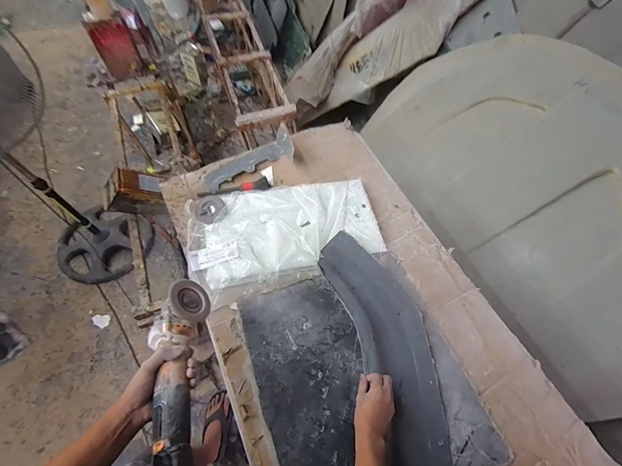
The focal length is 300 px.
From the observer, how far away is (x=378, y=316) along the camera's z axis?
30.42 inches

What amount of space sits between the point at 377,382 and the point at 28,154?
2781 millimetres

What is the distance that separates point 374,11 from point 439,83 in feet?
2.017

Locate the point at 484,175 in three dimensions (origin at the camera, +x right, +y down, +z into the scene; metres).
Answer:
(0.753, -0.251, 1.291)

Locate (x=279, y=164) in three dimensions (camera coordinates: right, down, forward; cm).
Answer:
(-11.0, -24.4, 105.4)

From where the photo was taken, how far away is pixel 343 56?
1948 millimetres

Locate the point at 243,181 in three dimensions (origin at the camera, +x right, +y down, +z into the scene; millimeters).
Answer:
(-227, -176, 1003)

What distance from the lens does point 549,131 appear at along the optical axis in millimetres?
1176

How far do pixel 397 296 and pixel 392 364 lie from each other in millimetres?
172

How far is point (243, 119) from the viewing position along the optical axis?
115.7 cm

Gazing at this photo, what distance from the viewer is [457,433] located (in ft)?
2.220

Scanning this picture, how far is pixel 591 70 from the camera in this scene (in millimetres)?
1112

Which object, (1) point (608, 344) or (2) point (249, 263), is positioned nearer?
(2) point (249, 263)

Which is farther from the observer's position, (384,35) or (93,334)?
(384,35)

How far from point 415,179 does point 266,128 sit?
1.157m

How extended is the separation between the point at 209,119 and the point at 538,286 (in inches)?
86.21

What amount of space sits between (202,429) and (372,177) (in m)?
1.251

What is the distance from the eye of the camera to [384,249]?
0.889 meters

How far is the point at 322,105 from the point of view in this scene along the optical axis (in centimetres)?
207.7

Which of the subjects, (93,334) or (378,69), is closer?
(93,334)

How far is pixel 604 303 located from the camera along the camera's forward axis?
1.038 metres

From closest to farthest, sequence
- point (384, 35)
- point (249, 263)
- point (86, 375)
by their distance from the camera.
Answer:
point (249, 263) → point (86, 375) → point (384, 35)

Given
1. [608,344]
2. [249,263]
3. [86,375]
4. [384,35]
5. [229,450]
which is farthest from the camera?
[384,35]
